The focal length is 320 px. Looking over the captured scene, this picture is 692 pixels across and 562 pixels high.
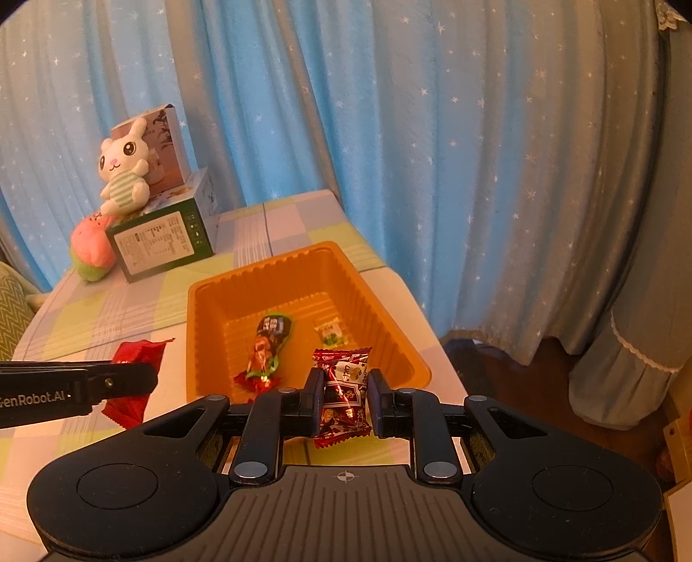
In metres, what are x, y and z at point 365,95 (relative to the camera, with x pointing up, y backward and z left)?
(0.505, -0.691, -0.052)

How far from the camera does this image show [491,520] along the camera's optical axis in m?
0.04

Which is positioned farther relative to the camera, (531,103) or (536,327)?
(536,327)

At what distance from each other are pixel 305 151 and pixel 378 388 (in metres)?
0.79

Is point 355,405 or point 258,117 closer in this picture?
point 355,405

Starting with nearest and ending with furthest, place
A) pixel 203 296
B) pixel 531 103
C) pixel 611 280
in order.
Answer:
1. pixel 203 296
2. pixel 531 103
3. pixel 611 280

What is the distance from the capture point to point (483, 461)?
66 mm

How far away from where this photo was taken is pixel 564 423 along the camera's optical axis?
0.94m

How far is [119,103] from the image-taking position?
0.64 m

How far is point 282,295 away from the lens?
44.8cm

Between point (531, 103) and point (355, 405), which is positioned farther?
point (531, 103)

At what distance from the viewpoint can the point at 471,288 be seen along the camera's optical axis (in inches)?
43.37

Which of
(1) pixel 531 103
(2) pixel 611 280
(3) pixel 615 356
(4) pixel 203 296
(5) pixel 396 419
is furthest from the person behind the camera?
(2) pixel 611 280

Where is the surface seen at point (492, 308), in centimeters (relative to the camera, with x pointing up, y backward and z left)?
(-3.6, -114.2, -56.1)

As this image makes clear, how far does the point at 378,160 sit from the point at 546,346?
1057mm

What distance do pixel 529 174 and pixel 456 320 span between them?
63.5cm

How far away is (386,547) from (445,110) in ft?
2.82

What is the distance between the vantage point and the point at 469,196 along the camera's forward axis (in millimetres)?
861

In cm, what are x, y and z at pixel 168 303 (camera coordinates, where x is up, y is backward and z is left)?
(-0.7, -49.0, 29.8)

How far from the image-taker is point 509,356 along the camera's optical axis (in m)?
1.21

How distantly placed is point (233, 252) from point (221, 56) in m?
0.50

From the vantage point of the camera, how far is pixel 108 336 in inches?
17.31

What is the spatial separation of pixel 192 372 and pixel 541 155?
3.138 ft
